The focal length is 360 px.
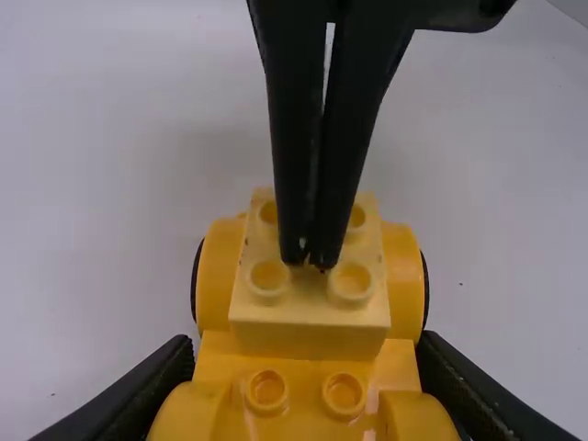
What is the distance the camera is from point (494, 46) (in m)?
0.268

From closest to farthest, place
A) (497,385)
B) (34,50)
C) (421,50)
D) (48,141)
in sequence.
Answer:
(497,385), (48,141), (34,50), (421,50)

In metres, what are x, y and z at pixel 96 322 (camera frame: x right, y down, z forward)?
(-0.063, 0.030, 0.108)

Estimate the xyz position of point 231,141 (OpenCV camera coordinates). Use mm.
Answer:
(-34, -39, 170)

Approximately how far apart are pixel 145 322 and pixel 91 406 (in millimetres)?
51

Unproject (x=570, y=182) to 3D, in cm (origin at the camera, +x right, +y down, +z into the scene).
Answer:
(12.6, -2.0, 16.7)

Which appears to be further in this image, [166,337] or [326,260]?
[166,337]

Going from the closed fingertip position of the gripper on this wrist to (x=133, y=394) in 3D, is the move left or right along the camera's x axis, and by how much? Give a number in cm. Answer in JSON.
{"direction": "left", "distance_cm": 3.1}

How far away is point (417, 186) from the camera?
15.8 cm

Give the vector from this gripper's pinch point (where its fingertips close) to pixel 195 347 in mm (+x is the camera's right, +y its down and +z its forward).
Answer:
(-32, 2, 10)

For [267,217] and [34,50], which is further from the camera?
[34,50]

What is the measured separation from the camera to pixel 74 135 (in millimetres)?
166

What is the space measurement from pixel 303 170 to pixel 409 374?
0.161 ft

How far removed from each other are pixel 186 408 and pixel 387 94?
19.3 cm

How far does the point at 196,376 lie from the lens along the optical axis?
0.253 ft

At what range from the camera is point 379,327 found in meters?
0.070

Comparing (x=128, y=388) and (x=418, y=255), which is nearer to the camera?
(x=128, y=388)

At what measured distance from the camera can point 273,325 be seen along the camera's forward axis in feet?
0.233

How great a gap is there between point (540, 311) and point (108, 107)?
211 mm

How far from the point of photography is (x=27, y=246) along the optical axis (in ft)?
0.407

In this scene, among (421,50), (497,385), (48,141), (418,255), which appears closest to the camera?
(497,385)

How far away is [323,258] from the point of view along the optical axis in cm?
6.7

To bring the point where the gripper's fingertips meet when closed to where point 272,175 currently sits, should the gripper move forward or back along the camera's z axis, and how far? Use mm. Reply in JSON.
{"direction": "forward", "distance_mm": 62}

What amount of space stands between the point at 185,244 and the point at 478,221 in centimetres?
11.6

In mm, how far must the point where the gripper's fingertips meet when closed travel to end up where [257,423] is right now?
26

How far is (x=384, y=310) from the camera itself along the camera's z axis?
7.2 cm

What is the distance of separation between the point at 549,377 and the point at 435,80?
0.593ft
